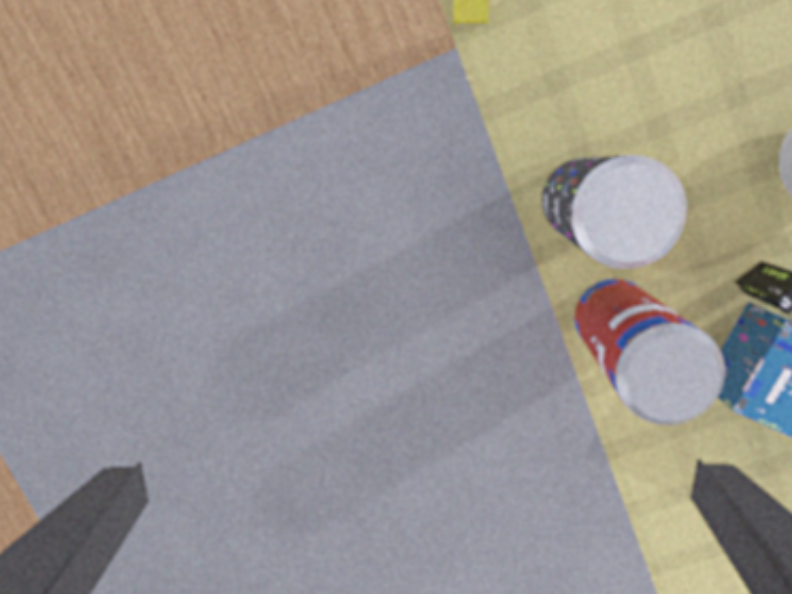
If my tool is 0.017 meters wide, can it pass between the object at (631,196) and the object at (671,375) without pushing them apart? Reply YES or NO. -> YES
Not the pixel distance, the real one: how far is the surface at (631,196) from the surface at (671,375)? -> ~0.090 meters
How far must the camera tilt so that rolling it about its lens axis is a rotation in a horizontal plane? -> ~13°
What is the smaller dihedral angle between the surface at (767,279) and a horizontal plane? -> ~90°
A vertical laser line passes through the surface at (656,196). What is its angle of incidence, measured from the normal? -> ~0°
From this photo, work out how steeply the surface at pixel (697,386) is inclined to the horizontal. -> ~0°
